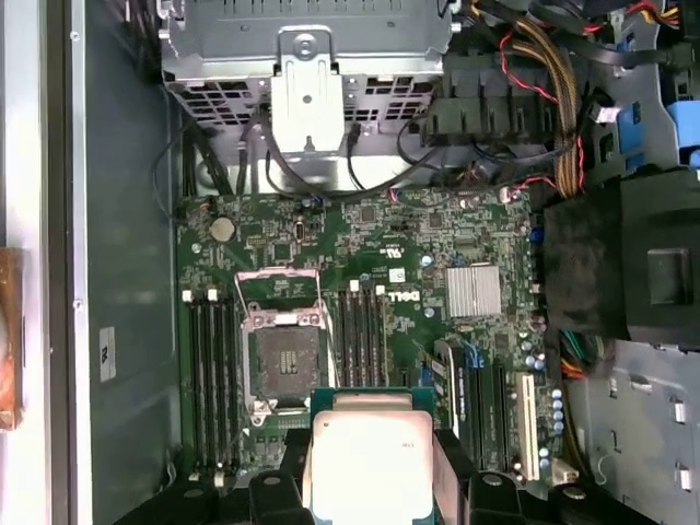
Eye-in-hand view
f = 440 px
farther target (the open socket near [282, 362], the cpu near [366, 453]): The open socket.
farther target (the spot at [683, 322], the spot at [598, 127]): The spot at [598, 127].
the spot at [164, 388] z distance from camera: 33.6 cm.
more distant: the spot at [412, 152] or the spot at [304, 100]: The spot at [412, 152].
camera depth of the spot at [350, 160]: 38.0 cm.
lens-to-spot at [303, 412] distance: 35.6 cm.
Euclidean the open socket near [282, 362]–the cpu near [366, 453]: 22.2 cm.
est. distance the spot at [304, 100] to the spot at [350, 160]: 9.5 cm.
